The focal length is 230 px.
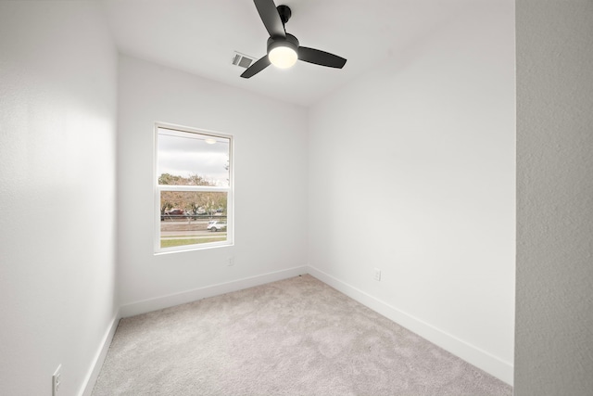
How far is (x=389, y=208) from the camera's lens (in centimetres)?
240

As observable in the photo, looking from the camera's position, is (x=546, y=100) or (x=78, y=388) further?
(x=78, y=388)

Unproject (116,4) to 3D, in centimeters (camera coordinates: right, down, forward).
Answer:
(-139, -150, 175)

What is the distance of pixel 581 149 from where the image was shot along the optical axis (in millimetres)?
601

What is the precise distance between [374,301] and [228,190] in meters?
2.27

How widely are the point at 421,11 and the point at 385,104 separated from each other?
31.1 inches

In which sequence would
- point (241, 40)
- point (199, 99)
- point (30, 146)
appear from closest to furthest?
point (30, 146)
point (241, 40)
point (199, 99)

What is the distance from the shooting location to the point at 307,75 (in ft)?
8.89

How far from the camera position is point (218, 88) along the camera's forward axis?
2.88 meters

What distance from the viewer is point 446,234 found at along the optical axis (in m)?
1.93

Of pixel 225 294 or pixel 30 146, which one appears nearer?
pixel 30 146

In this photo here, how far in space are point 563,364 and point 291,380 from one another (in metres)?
1.49

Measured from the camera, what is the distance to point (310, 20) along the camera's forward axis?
6.17 feet

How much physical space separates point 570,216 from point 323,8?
1985mm

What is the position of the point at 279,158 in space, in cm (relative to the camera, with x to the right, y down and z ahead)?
(-26, -60, 338)

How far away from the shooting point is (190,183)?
2854 mm

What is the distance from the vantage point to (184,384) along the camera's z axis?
1545 mm

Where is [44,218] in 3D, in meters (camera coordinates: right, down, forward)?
(-1.13, 0.09, 1.01)

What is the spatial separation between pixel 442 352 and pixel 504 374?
15.1 inches

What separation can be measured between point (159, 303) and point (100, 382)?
0.99 metres

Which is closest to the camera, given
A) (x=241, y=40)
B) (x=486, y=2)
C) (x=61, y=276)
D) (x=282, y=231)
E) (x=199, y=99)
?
(x=61, y=276)

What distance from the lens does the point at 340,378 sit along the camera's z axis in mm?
1601

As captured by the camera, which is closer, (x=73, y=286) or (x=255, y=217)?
(x=73, y=286)
